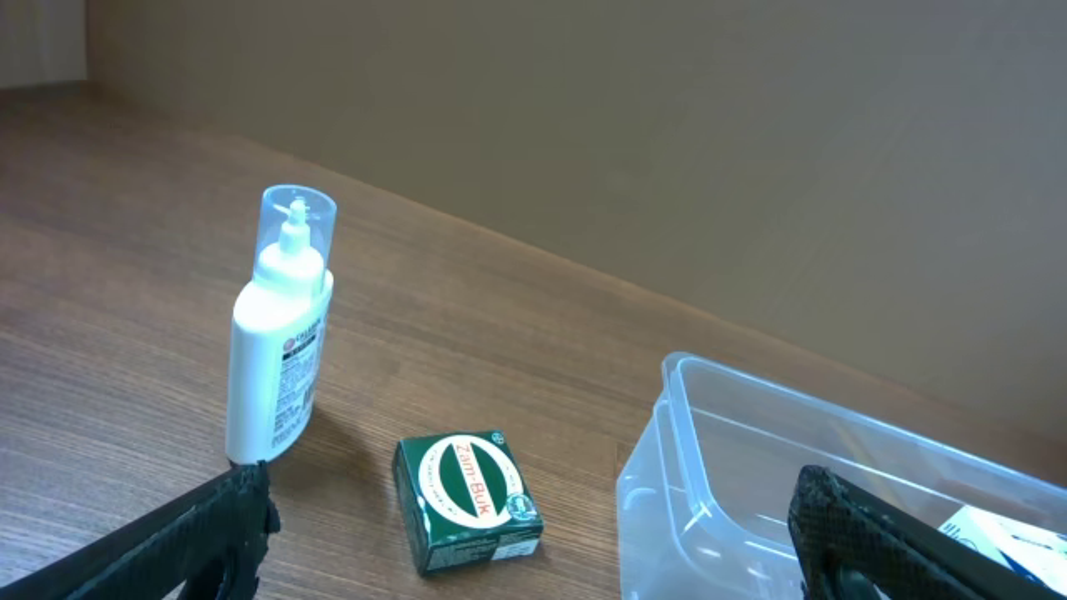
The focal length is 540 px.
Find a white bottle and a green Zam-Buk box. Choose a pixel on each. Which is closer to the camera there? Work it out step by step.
White bottle: pixel (280, 335), depth ≈ 23.0 cm
Green Zam-Buk box: pixel (469, 502), depth ≈ 26.5 cm
Depths: 23.0 < 26.5
Closer: white bottle
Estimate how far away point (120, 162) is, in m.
0.473
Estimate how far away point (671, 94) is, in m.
0.537
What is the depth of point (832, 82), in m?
0.515
